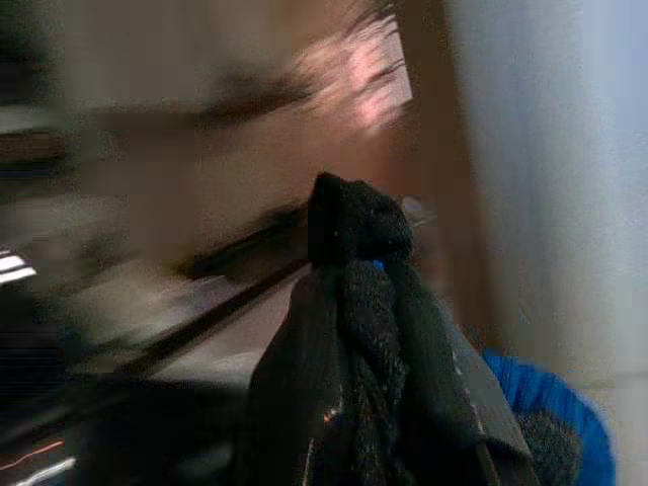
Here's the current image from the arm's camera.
1. From where the camera is, is the point at <466, 366> the more distant one compared to the point at <84, 166>?
no
2. In this picture, how far from the camera is the point at <325, 360>?
6 centimetres
3. closer to camera: the point at <356, 189> or the point at <406, 328>?
the point at <406, 328>
4. I'd like the distance from the camera to the point at <396, 284>.
8 centimetres
